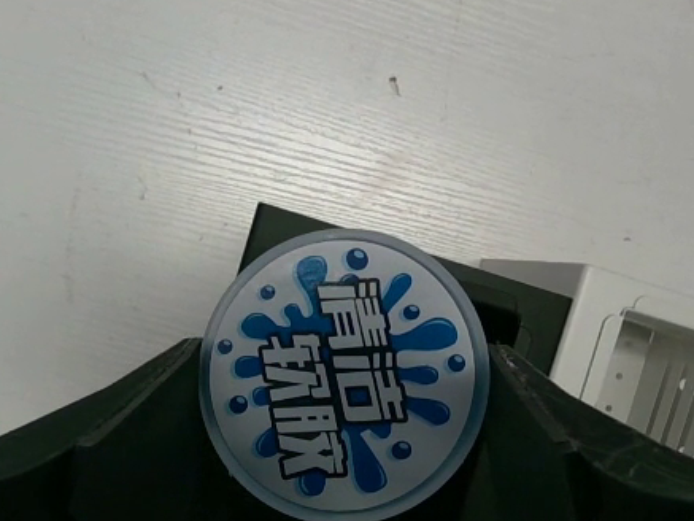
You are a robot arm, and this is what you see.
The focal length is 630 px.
Estimate how far pixel (2, 248) lies from pixel (582, 189) in the physical scene.
(A) 0.301 m
(B) 0.178 m
(A) 0.301 m
Which is closer to the camera if you compare pixel (609, 156) and pixel (462, 304)?
(A) pixel (462, 304)
(B) pixel (609, 156)
(A) pixel (462, 304)
Is the camera more than 0.6 m away from pixel (582, 189)?
(A) Yes
(B) No
(B) No
I need to know: is pixel (2, 248) over 0.72 m from the camera?
(A) Yes
(B) No
(B) No
Estimate, in the real 3D scene, the distance from pixel (54, 286) to pixel (609, 156).
(A) 0.069 m
(B) 0.143 m
(C) 0.298 m
(C) 0.298 m
From where this photo was taken, how far away is pixel (78, 299)?
(A) 0.202 m
(B) 0.128 m
(C) 0.318 m
(C) 0.318 m
I want to know how far pixel (475, 70) is from the camera.
(A) 0.330 m
(B) 0.118 m
(C) 0.197 m
(D) 0.552 m
(A) 0.330 m
